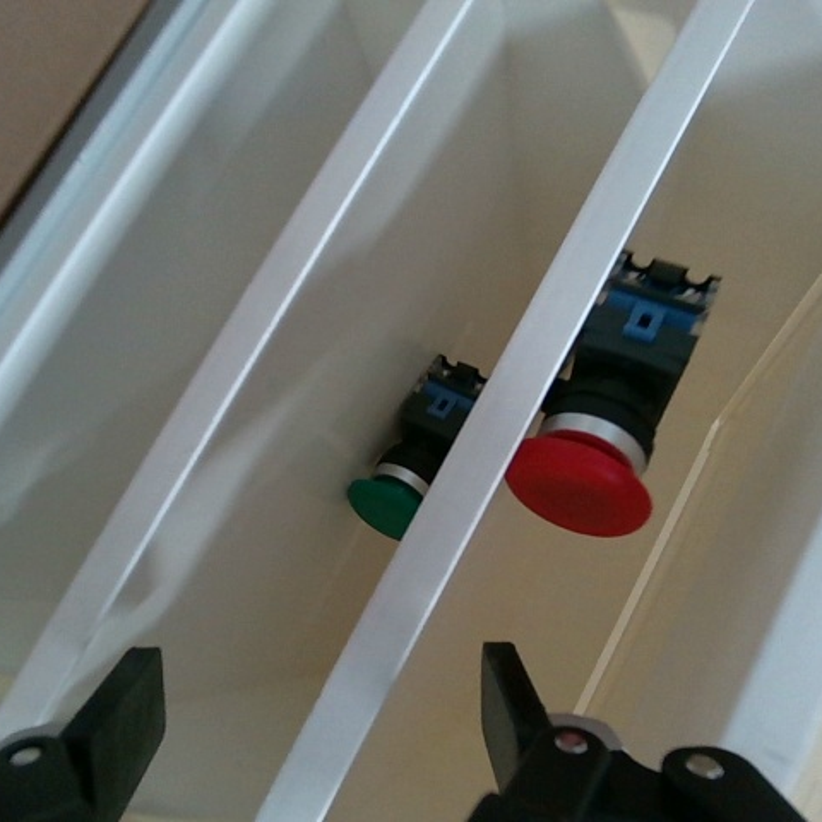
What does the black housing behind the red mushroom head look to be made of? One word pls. Plastic
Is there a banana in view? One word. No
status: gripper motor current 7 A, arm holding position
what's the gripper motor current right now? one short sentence The gripper motor current is 7 A.
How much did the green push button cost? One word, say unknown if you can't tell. Unknown
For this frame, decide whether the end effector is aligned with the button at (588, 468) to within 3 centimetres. No
